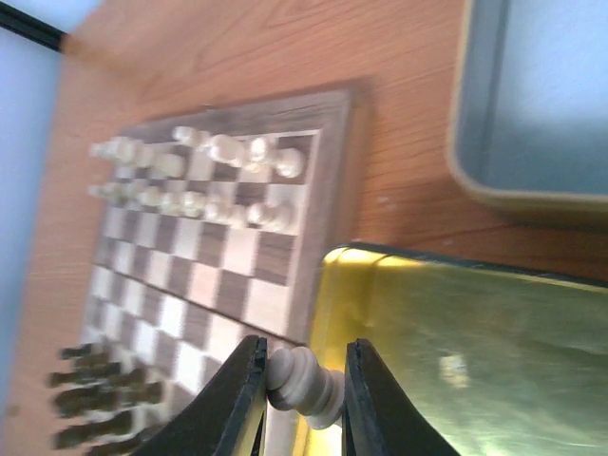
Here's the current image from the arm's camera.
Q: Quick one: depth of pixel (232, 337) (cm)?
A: ~23 centimetres
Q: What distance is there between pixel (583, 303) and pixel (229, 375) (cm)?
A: ~15 centimetres
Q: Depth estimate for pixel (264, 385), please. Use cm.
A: ~9 centimetres
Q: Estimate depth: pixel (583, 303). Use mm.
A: ~145 millimetres
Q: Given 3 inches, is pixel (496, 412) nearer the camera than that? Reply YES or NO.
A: NO
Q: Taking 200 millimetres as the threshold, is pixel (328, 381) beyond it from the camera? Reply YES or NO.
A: NO
